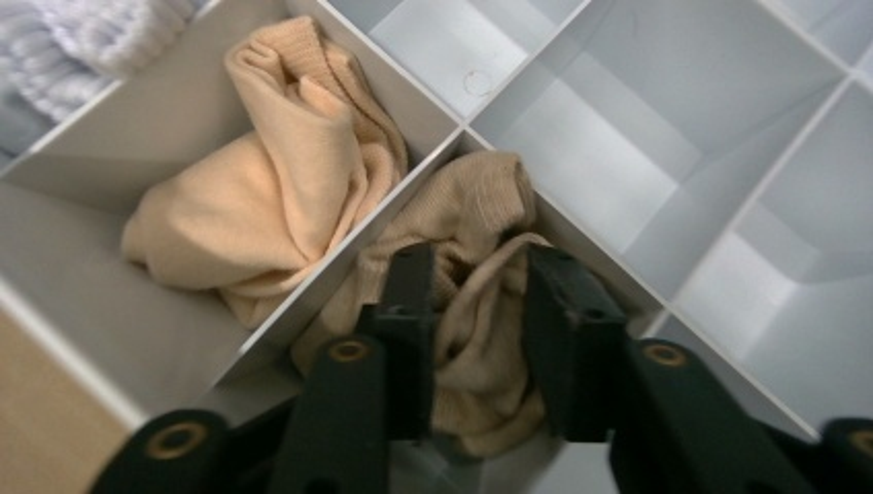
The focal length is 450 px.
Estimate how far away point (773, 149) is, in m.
0.117
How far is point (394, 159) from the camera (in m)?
0.128
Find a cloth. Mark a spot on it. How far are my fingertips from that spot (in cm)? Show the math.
Where the fingertips would meet: at (471, 273), depth ~ 11.2 cm
Cloth: at (235, 227), depth ~ 11.3 cm
Ahead = object depth - fingertip depth = 11.3 - 11.2 = 0.1 cm
Right of the fingertips ~ -6.0 cm
Down from the fingertips ~ -1.1 cm
Straight-line distance = sqrt(ahead**2 + right**2 + down**2) = sqrt(0.1**2 + (-6.0)**2 + (-1.1)**2) = 6.1 cm
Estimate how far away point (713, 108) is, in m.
0.147
